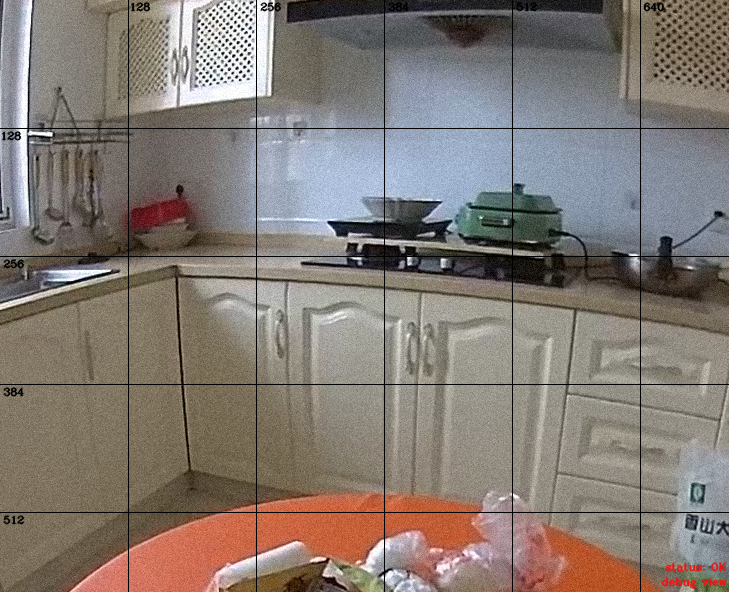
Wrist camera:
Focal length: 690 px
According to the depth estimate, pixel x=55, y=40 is 2.17m from the camera.
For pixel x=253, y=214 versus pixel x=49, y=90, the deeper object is pixel x=253, y=214.
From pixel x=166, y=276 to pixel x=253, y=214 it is 0.65m.
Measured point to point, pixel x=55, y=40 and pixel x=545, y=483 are 2.18m apart.
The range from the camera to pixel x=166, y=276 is 2.05m.
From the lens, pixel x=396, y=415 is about 1.87m away.
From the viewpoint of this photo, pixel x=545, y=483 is 1.71m away.
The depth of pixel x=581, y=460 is 1.66m.
